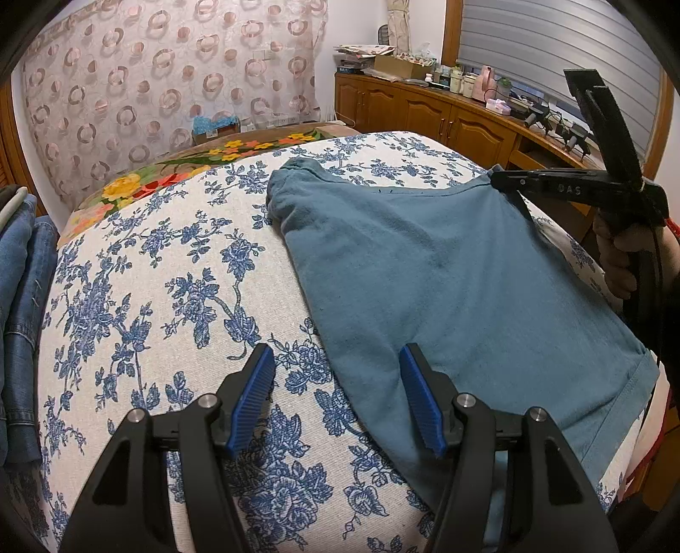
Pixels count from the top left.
**Question:** I'm checking: the floral bedspread near (148, 277) further than 30cm from the camera? Reply YES or NO.
**Answer:** NO

**Question:** Please report the distance between the lens and the spot at (246, 231). [cm] Digits only.
**Answer:** 18.5

**Question:** What's the distance to the spot at (468, 121) from the camera position in cm? Digits only.
**Answer:** 99.7

**Question:** Of the two, the spot at (297, 426) and the spot at (141, 195), which one is farther back?
**Answer:** spot at (141, 195)

**Question:** Could you estimate how far the spot at (337, 91) is from the camera in cm? Digits only.
**Answer:** 173.0

**Question:** What depth would a depth sensor at the camera report for the spot at (305, 366) in cm? Digits only.
**Answer:** 12.4

